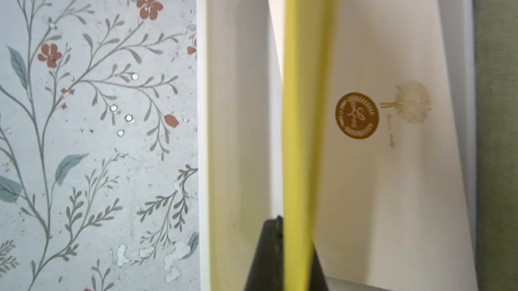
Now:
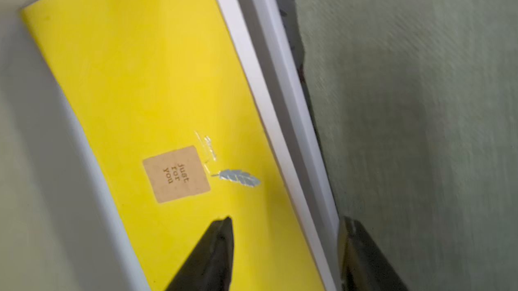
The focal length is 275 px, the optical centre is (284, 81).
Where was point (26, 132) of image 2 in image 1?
[240, 64]
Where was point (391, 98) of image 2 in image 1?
out of view
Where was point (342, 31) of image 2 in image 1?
out of view
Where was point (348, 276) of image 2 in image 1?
on the gripper
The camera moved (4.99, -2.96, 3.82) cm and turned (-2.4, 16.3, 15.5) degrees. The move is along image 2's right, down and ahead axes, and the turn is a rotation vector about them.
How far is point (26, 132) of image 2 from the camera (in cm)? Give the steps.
In image 1: (240, 64)
Lens distortion: small
Corrected for the turn = (240, 64) rotated by (2.4, -16.3, -15.5) degrees = (149, 75)
Disparity in x = 149 − 26 = 123 px
Pixels from centre = 149 − 284 = -135 px
Depth = (focal length × move right − pixels from centre × move ahead) ÷ disparity = (275 × 4.99 − (-135) × 3.82) ÷ 123 = (1372.25 − (-515.7)) ÷ 123 = 1887.95 ÷ 123 = 15.3 cm
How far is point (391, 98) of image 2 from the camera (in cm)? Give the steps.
In image 1: out of view, so can't triangulate
Depth by eye ≈ 13.5 cm
